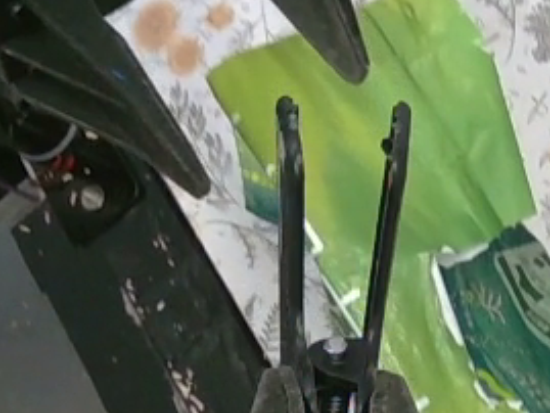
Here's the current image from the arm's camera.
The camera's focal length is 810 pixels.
Distance, the spot at (252, 232) to the spot at (189, 315)?
a. 15.0 centimetres b. 7.4 centimetres
-> b
Distance, the spot at (250, 93) to the spot at (236, 293)?
a. 51.2 centimetres b. 23.2 centimetres c. 34.5 centimetres d. 76.1 centimetres
-> b
Distance, the spot at (238, 324) to the spot at (15, 293)?
a. 58.2 centimetres b. 19.6 centimetres c. 40.5 centimetres d. 28.1 centimetres
-> b
Please report the distance between the lens and the spot at (240, 144).
a. 169.5 centimetres b. 77.7 centimetres c. 35.6 centimetres
-> c
Would you say the spot at (15, 293) sits under 40 centimetres away from the camera?
a. No b. Yes
-> a
How much further away from here is the spot at (252, 232) than the spot at (250, 93)?
a. 44.3 centimetres b. 21.2 centimetres c. 92.5 centimetres
-> b
What's the depth of the spot at (189, 315) in this frame?
a. 122.7 centimetres b. 267.7 centimetres c. 56.3 centimetres
-> c
From where this photo was taken, how far away is the spot at (238, 324)?
a. 54.5 centimetres b. 90.0 centimetres
-> a
